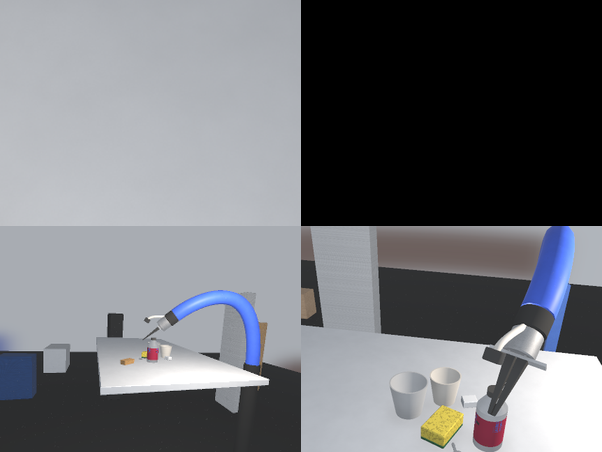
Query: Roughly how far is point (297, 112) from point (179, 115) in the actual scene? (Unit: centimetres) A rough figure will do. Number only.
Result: 6
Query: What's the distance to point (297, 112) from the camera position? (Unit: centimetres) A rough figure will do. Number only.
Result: 28
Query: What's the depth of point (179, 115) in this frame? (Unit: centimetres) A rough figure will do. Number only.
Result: 27
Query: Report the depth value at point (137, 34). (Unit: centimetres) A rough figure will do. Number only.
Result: 30
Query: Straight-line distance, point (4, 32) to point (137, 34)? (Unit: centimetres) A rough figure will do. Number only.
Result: 8
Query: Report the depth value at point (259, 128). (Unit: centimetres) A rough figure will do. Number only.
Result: 27
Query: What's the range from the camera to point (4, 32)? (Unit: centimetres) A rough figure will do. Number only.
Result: 30
